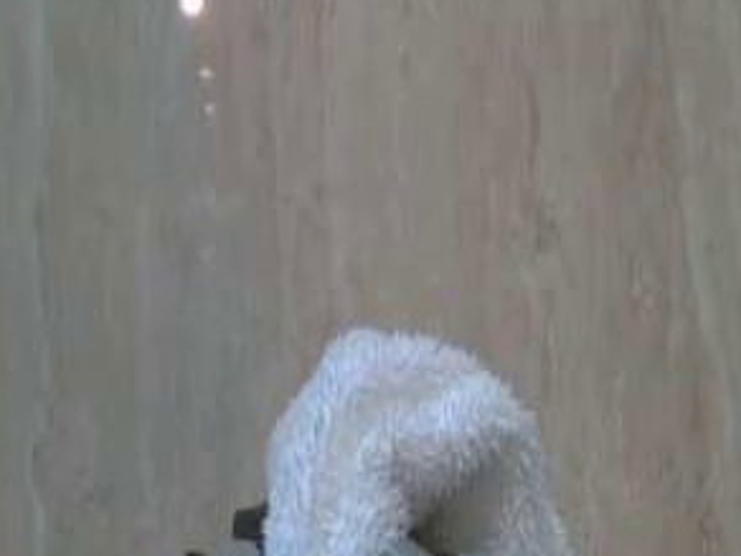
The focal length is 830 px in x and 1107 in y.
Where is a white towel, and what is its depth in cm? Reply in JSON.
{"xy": [404, 437], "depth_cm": 17.1}
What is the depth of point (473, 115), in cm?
33.8
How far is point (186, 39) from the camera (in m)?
0.34
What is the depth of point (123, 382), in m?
0.33
